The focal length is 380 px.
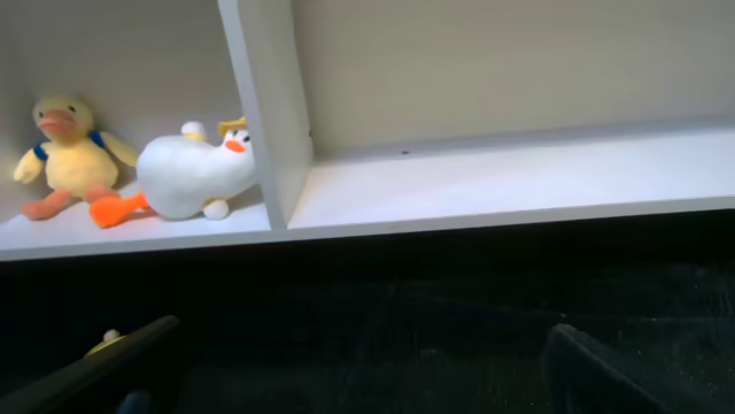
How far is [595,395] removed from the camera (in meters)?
0.07

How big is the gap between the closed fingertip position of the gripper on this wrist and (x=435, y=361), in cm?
21.2

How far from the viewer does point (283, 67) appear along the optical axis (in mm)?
357

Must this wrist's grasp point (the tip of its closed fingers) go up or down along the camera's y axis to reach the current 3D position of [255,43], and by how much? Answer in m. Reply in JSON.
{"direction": "up", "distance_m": 0.157}

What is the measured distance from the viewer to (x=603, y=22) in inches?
16.49

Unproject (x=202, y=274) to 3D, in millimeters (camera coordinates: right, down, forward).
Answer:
(-182, 71, 420)

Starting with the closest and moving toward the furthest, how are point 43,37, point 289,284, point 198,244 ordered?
1. point 198,244
2. point 289,284
3. point 43,37

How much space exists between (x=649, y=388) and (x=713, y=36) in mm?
550

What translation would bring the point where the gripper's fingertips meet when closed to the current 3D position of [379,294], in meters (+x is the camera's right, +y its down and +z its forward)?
(0.013, 0.050, 0.259)

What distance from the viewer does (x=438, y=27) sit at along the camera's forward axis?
1.381 ft

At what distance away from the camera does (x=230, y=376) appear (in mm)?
293

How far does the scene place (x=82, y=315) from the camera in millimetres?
380

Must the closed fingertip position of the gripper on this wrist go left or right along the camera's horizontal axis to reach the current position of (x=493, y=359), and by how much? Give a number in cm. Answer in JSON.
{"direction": "right", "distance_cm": 9.6}

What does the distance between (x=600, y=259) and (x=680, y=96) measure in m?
0.25

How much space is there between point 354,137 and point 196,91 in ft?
0.63

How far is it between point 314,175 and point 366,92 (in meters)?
0.12

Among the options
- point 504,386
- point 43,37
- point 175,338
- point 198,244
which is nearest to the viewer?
point 175,338

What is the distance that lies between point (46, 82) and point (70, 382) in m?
0.51

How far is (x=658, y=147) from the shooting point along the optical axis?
0.39 m

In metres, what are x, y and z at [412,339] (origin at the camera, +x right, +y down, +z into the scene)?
(0.039, 0.106, 0.308)

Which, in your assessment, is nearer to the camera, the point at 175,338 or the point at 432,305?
the point at 175,338

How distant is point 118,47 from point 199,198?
225 millimetres

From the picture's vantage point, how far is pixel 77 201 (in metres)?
0.41

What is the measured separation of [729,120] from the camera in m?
0.45

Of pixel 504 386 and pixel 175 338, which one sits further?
pixel 504 386

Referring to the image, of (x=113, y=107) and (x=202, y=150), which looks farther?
(x=113, y=107)

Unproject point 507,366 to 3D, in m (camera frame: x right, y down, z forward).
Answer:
(0.105, 0.115, 0.278)
